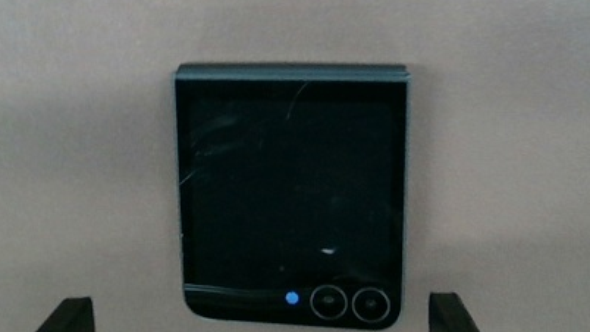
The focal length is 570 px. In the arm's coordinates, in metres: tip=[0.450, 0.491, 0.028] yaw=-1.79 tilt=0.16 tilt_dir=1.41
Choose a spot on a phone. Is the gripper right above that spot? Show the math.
Phone: at (292, 197)
Going straight down, the gripper lands at: (272, 283)
Gap right in the image ~ 0.007 m
Gap up in the image ~ 0.028 m
Image right, in the arm's axes = (cos(yaw), sin(yaw)) = (cos(-1.79), sin(-1.79)) = (-0.217, -0.976)
Image up, in the arm's axes = (-sin(yaw), cos(yaw)) = (0.976, -0.217)
Move = gap right * image right + gap up * image up = 0.007 * (-0.217, -0.976) + 0.028 * (0.976, -0.217) = (0.026, -0.013) m
Goal = tip + move = (0.450, 0.491) + (0.026, -0.013) = (0.476, 0.478) m
Length of the move = sqrt(0.026**2 + (-0.013)**2) = 0.029 m
Lined up (within 0.02 m)? 0.029 >= 0.02, so no
